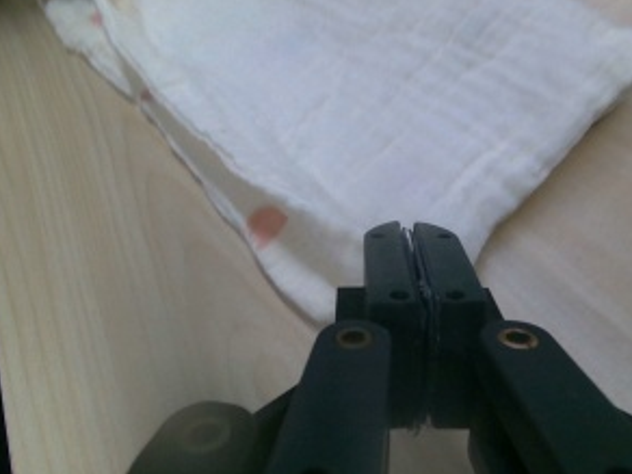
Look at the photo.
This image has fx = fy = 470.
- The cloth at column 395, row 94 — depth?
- approx. 16.3 centimetres
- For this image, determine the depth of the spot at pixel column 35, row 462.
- approx. 13.8 centimetres
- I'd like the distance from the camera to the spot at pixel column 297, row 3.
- approx. 21.3 centimetres
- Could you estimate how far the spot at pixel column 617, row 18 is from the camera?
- approx. 16.1 centimetres
